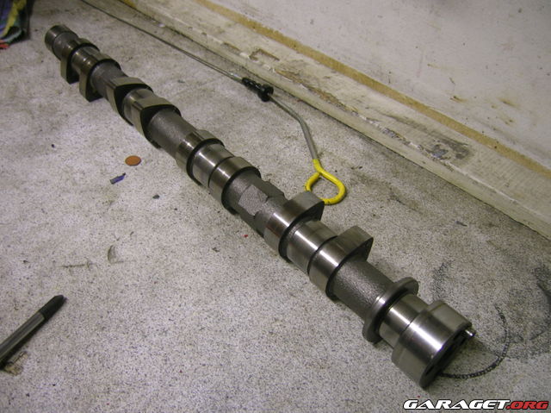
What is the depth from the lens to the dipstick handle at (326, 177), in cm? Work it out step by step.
Edges: (312, 161), (346, 194)
True size parallel to the image plane: about 3.4 cm
Apparent size = sqrt((346 - 312)^2 + (194 - 161)^2) = 47 px
Focal length: about 540 px
Distance from the camera = focal length * true size / apparent size = 540 * 3.4 / 47 = 39.1 cm
